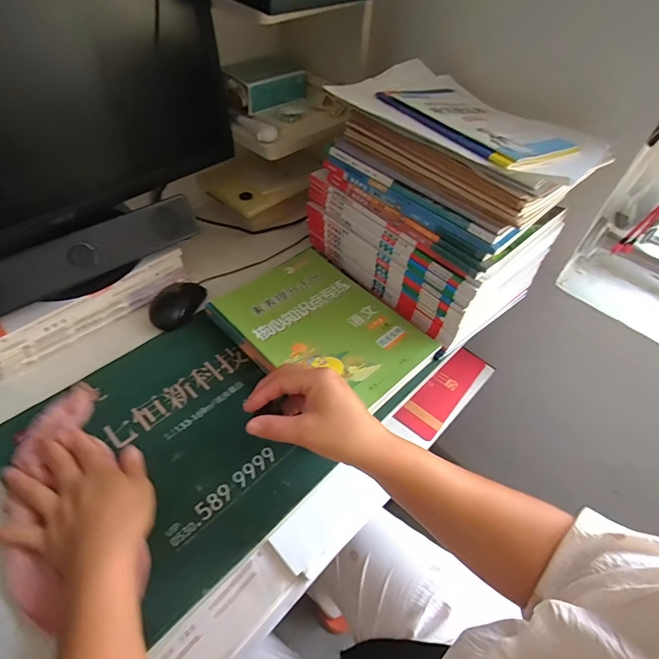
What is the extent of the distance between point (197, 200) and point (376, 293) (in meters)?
0.36

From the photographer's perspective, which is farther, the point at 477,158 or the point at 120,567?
the point at 477,158

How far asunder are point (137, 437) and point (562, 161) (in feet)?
1.91

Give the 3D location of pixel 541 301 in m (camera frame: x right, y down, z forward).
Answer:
(0.386, -0.051, 0.728)

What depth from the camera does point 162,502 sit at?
40.8 cm

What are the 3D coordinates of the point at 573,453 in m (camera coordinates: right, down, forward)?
(0.560, 0.283, 0.918)

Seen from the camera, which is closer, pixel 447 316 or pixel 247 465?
pixel 247 465

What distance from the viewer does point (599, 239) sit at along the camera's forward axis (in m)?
0.65

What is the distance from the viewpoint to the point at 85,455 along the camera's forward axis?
415 mm

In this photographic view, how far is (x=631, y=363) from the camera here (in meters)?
0.68

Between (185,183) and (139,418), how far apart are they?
421 mm

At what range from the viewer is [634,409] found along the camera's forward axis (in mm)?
744

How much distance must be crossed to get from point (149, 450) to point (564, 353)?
2.418ft

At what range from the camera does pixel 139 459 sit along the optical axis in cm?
42.2

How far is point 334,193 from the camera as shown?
1.857 ft

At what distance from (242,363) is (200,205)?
13.57 inches

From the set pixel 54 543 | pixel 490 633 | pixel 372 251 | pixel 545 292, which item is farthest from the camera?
pixel 545 292

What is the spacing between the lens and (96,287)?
52.8 cm

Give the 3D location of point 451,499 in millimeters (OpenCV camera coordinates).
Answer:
(104, 146, 342)

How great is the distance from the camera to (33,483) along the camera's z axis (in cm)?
39.6

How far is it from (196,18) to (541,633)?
71.4 cm

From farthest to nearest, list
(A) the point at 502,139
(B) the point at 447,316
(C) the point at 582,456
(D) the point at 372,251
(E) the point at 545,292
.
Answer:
(C) the point at 582,456 > (E) the point at 545,292 > (D) the point at 372,251 > (B) the point at 447,316 > (A) the point at 502,139
